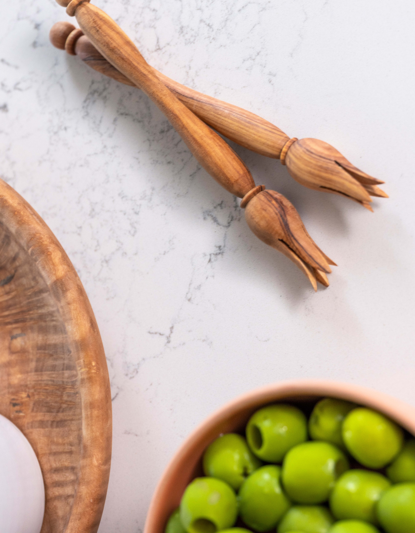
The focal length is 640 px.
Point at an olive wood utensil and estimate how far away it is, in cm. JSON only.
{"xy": [247, 129], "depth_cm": 26.6}
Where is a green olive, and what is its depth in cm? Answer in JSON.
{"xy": [312, 471], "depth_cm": 19.6}
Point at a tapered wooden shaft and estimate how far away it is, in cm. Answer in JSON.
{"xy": [194, 101], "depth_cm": 27.4}
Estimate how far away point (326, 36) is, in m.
0.27
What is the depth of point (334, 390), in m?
0.20
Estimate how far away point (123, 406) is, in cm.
29.8
